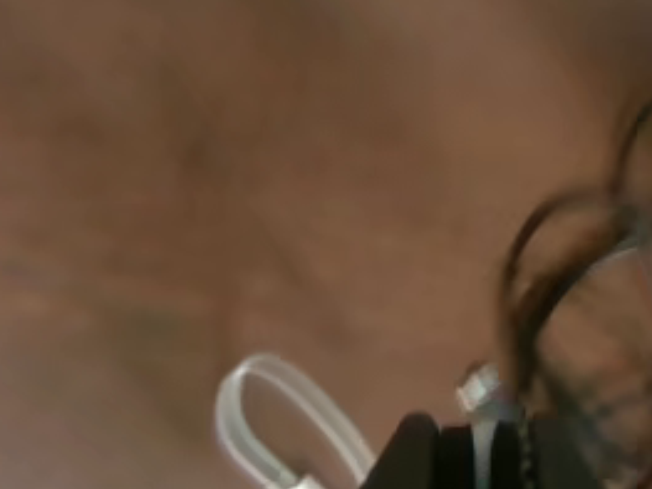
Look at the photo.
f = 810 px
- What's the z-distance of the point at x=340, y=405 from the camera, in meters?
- 0.363 meters
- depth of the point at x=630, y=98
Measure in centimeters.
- 43.3 centimeters
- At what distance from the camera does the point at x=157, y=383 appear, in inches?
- 13.7 inches
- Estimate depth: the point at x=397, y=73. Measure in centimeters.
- 40.1 centimeters
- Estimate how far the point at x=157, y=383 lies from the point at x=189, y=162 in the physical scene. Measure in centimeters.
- 9.4 centimeters
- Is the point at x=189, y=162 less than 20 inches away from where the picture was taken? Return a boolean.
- true
